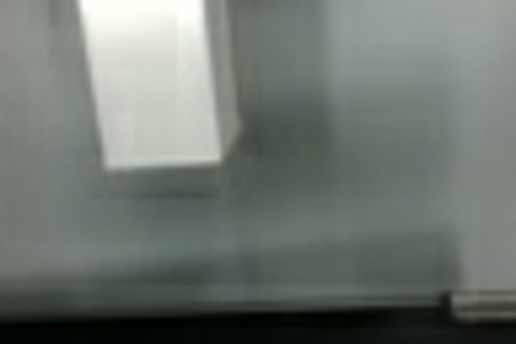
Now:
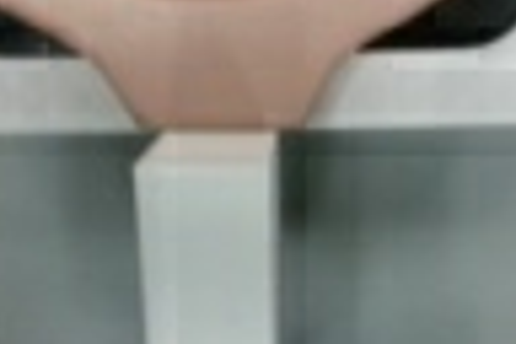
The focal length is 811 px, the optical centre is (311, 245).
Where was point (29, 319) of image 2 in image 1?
[5, 106]
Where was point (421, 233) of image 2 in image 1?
out of view
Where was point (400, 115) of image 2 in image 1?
out of view
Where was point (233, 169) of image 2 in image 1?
out of view
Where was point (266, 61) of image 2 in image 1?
out of view
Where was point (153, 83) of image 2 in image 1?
out of view
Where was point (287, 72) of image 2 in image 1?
out of view
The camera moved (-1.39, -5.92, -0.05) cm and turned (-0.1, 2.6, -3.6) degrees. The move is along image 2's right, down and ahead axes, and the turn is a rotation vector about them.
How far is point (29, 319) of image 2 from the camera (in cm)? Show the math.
Same point in image 1: (5, 106)
Lens distortion: small
With the camera's turn undone = (5, 106) rotated by (0.1, -2.6, 3.6) degrees = (-28, 82)
Shift in y = 82 - 319 = -237 px
Pixels from centre = 82 - 245 = -163 px
Depth = (focal length · move down - pixels from centre · move ahead) / shift = (811 · (-5.92) - (-163) · (-0.05)) / (-237) = (-4801.12 - 8.15) / (-237) = -4809.27 / (-237) = 20.3 cm
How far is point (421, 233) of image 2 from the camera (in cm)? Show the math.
Same point in image 1: out of view, so can't triangulate
Depth by eye ≈ 20.0 cm
